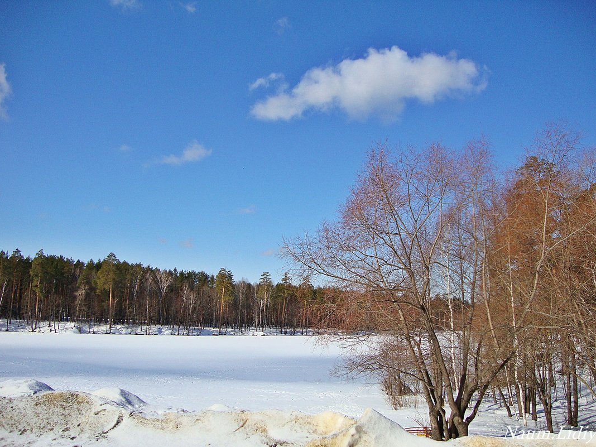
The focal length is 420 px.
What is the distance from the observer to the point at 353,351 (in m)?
9.87

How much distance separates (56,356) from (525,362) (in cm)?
3118

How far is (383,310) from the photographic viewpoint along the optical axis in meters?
8.80

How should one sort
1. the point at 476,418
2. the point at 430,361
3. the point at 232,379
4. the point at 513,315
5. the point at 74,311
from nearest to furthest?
the point at 513,315 < the point at 430,361 < the point at 476,418 < the point at 232,379 < the point at 74,311

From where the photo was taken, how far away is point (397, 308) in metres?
8.81

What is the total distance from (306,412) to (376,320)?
286 inches

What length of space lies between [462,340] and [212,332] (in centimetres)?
6988

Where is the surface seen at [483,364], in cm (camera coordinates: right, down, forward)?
(370, 281, 838)

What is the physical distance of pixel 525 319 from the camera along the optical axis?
8.94m

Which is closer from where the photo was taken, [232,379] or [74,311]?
[232,379]

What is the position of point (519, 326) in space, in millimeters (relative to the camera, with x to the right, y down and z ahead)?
(4214, 1953, 7993)

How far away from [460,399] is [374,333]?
207 centimetres

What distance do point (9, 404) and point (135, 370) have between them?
20.8m

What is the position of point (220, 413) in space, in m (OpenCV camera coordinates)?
(-1.15, 2.82, 6.20)

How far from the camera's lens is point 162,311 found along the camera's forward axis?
76.9 m

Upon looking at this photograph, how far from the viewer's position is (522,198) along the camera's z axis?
9303mm

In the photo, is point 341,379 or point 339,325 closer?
point 339,325

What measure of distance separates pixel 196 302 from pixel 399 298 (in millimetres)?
71738

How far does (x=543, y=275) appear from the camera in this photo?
1091cm

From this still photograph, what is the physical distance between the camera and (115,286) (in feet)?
222

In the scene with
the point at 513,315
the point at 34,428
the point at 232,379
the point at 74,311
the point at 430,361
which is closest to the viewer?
the point at 34,428

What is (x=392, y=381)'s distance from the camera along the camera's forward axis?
15.8m
